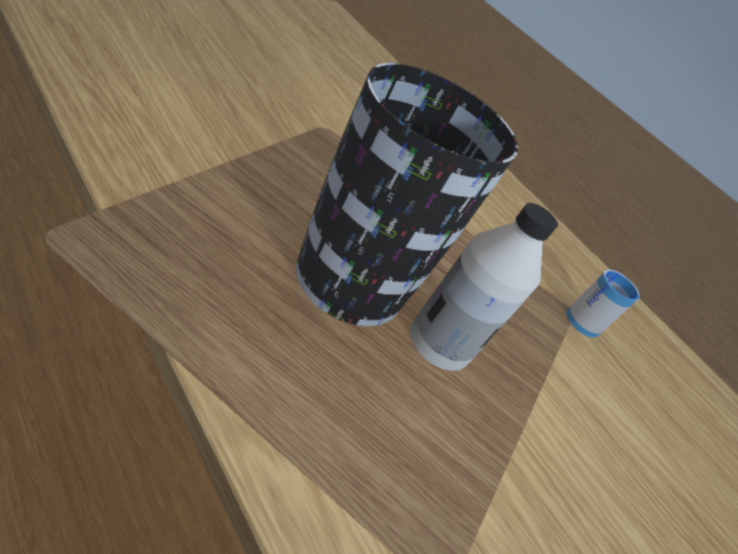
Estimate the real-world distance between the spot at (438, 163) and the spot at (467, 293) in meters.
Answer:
Approximately 0.13 metres.
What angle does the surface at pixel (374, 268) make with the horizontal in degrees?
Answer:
Approximately 87°.
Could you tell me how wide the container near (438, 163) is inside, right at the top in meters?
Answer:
Approximately 0.12 metres.
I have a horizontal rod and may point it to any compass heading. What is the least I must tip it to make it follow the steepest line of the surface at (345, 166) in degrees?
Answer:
Approximately 89°.
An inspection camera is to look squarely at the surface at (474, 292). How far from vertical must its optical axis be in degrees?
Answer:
Approximately 90°.
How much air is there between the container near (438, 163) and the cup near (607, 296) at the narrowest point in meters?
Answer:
Approximately 0.22 metres.
